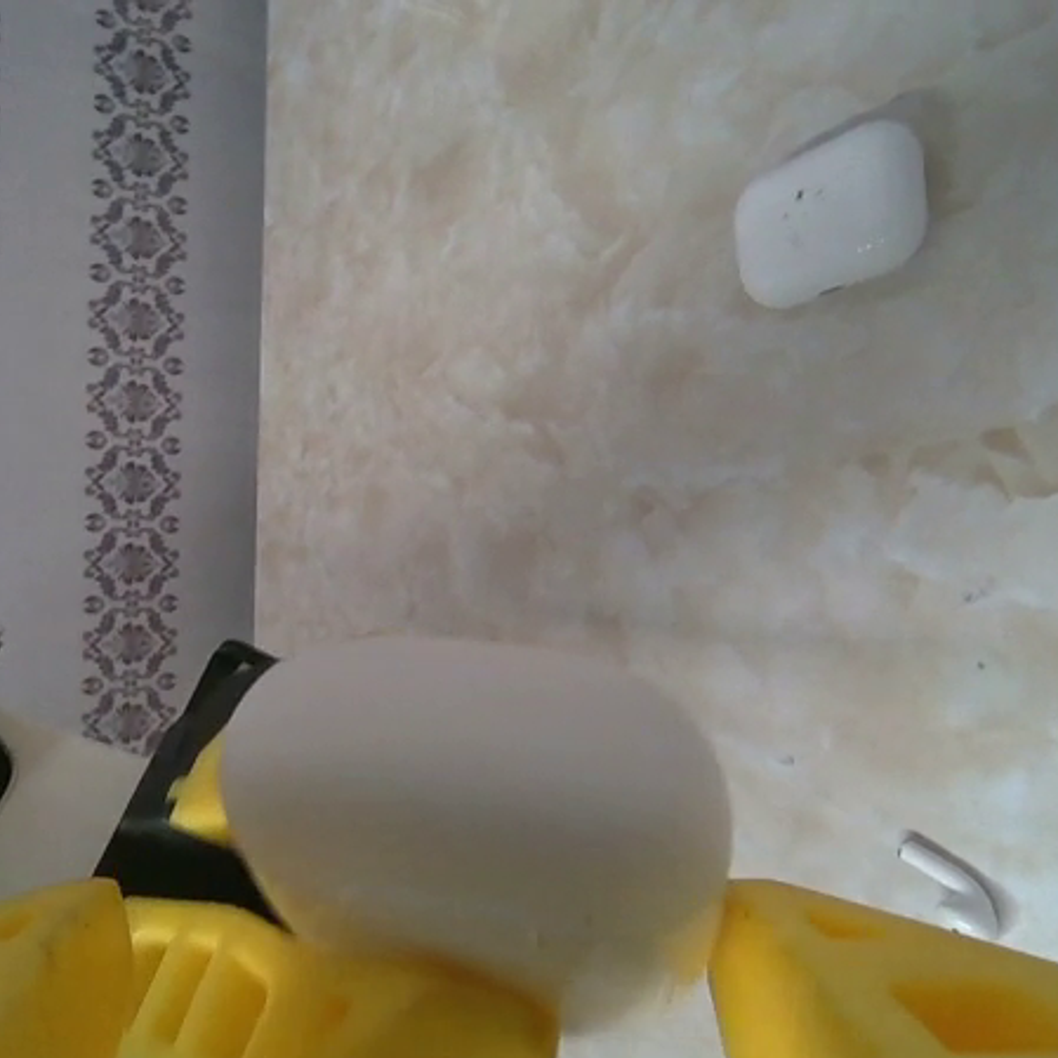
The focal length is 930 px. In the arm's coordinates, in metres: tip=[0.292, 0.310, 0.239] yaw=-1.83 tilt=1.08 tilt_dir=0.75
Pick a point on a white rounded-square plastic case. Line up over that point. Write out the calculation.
White rounded-square plastic case: at (832, 213)
Where the gripper would land: (421, 925)
Error right in the image ≈ -0.082 m (measured parallel to the ground, though from here the point appears right of the landing spot)
Error up in the image ≈ 0.150 m
Image right, in the arm's axes = (cos(yaw), sin(yaw)) = (cos(-1.83), sin(-1.83)) = (-0.256, -0.967)
Image up, in the arm's axes = (-sin(yaw), cos(yaw)) = (0.967, -0.256)
Move = error right * image right + error up * image up = -0.082 * (-0.256, -0.967) + 0.150 * (0.967, -0.256) = (0.166, 0.041) m
New position = tip + move = (0.292, 0.310) + (0.166, 0.041) = (0.458, 0.351) m
Distance to move = sqrt(0.166^2 + 0.041^2) = 0.171 m
Already lined up (within 0.02 m)? 0.171 >= 0.02, so no
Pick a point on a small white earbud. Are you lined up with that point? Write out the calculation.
Small white earbud: at (948, 875)
Where the gripper would land: (421, 925)
Error right in the image ≈ -0.066 m (measured parallel to the ground, though from here the point appears right of the landing spot)
Error up in the image ≈ -0.047 m (measured parallel to the ground, though from here the point appears above the landing spot)
Image right, in the arm's axes = (cos(yaw), sin(yaw)) = (cos(-1.83), sin(-1.83)) = (-0.256, -0.967)
Image up, in the arm's axes = (-sin(yaw), cos(yaw)) = (0.967, -0.256)
Move = error right * image right + error up * image up = -0.066 * (-0.256, -0.967) + (-0.047) * (0.967, -0.256) = (-0.029, 0.076) m
New position = tip + move = (0.292, 0.310) + (-0.029, 0.076) = (0.263, 0.386) m
Distance to move = sqrt((-0.029)^2 + 0.076^2) = 0.081 m
Lined up (within 0.02 m)? 0.081 >= 0.02, so no
